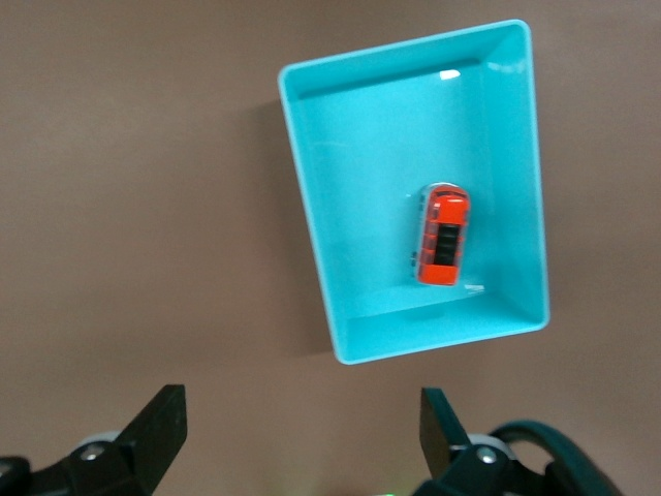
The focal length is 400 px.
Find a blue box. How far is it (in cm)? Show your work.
Pixel: (310, 197)
Edge pixels: (401, 42), (458, 343)
Size in the image = √((458 - 401)² + (343 - 42)²) = 306 px
Physical size ≈ 32.1 cm
Depth = focal length × physical size / size in the image = 400 × 32.1 / 306 = 42.0 cm
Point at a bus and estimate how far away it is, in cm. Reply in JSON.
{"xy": [442, 235], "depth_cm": 46.3}
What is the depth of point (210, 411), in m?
0.58
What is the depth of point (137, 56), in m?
0.46
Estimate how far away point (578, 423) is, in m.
0.59
